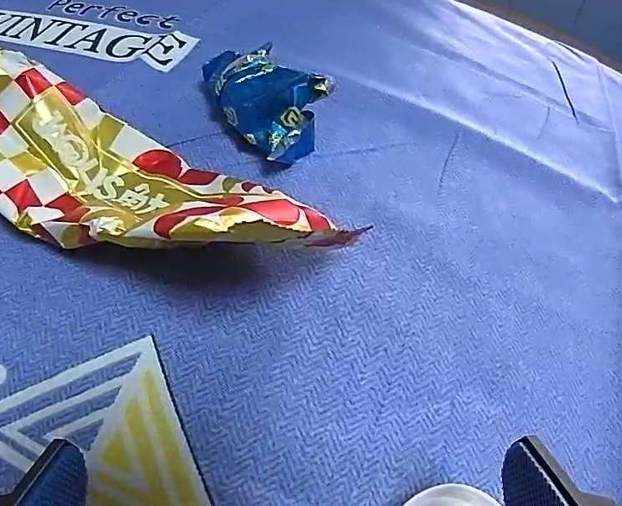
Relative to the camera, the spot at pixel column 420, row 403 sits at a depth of 0.151 meters.
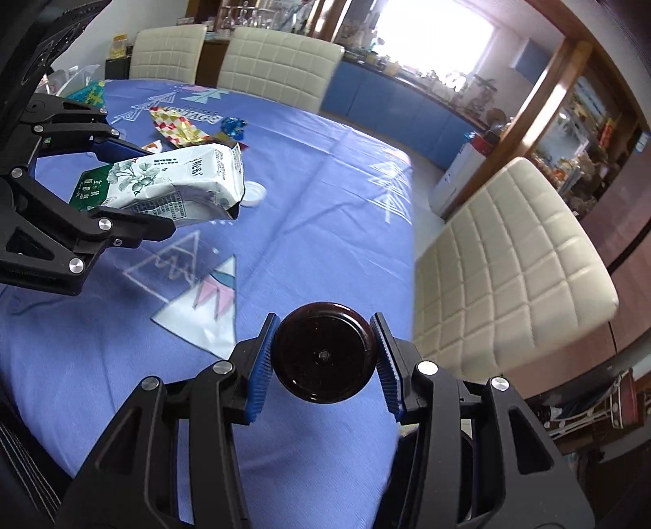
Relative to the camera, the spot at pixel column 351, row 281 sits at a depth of 0.273 meters.
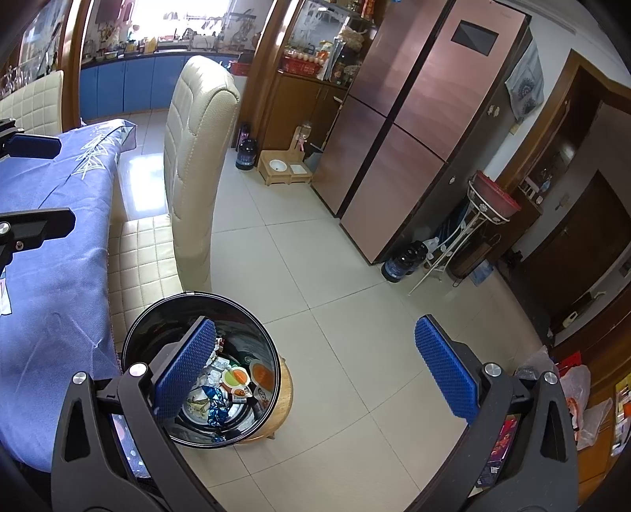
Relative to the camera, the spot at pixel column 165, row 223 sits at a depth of 0.651 meters.
